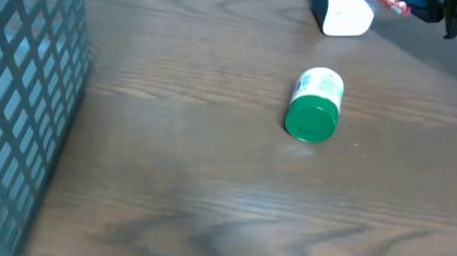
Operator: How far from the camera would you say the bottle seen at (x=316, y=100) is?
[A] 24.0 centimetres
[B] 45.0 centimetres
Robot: [B] 45.0 centimetres
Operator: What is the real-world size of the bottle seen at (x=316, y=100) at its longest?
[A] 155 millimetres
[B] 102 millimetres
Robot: [B] 102 millimetres
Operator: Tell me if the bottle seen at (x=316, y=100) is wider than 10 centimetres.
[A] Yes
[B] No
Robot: [B] No
